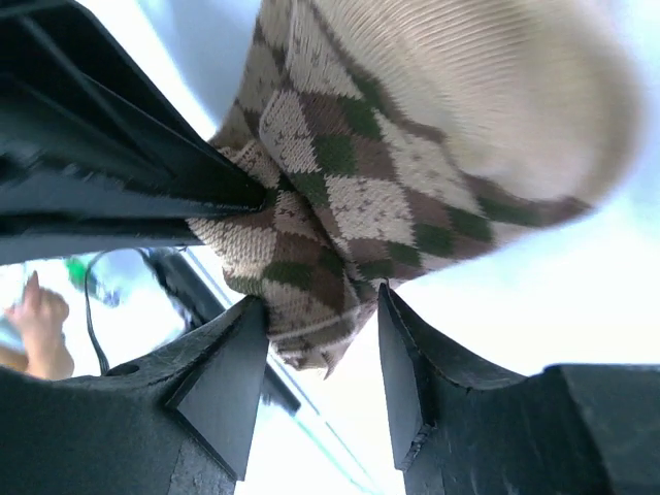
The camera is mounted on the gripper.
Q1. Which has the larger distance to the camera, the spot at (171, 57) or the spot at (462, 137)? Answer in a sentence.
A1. For the spot at (171, 57) versus the spot at (462, 137), the deeper object is the spot at (171, 57).

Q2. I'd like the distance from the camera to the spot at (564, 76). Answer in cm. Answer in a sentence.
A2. In camera coordinates, the spot at (564, 76) has a depth of 7.7 centimeters.

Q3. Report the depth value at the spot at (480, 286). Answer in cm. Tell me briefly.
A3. The depth at the spot at (480, 286) is 13.2 centimeters.

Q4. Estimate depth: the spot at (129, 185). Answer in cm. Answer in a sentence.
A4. Relative to the camera, the spot at (129, 185) sits at a depth of 9.7 centimeters.

